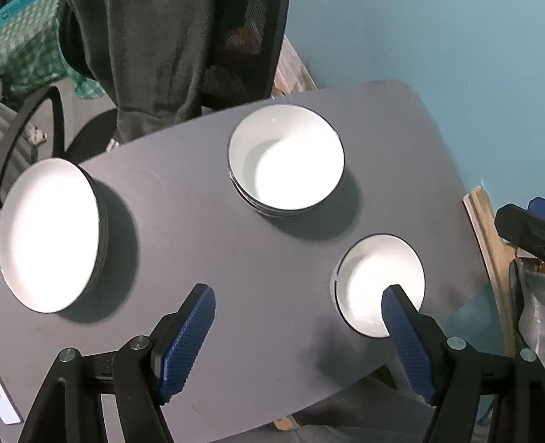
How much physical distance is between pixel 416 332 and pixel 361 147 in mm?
306

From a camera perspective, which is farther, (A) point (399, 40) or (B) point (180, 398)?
(A) point (399, 40)

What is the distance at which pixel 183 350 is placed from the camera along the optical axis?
8.0 cm

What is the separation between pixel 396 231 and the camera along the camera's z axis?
1.066ft

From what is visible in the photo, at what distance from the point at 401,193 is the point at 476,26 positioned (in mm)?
268

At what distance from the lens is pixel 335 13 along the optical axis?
0.458m

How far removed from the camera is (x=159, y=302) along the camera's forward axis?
0.268 meters

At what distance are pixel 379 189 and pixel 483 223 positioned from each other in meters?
0.177

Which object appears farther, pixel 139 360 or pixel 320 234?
pixel 320 234

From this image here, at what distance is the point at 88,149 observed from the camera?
0.485 meters

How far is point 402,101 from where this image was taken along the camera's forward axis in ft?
1.215

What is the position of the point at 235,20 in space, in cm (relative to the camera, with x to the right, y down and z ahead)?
(-5.7, -27.4, 30.0)

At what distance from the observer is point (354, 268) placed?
29.8 cm

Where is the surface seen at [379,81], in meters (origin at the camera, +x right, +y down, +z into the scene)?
(0.168, -0.224, 0.371)

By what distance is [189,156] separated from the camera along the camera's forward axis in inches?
11.94

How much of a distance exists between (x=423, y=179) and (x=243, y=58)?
0.316 m

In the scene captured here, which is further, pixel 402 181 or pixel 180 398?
pixel 402 181

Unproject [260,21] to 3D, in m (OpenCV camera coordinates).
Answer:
(-0.022, -0.256, 0.282)

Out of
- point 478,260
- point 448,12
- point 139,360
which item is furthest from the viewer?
point 478,260

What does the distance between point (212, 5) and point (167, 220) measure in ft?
0.969

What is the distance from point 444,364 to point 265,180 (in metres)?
0.247

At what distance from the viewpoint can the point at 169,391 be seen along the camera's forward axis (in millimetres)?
67

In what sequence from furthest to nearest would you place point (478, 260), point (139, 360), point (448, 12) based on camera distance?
1. point (478, 260)
2. point (448, 12)
3. point (139, 360)
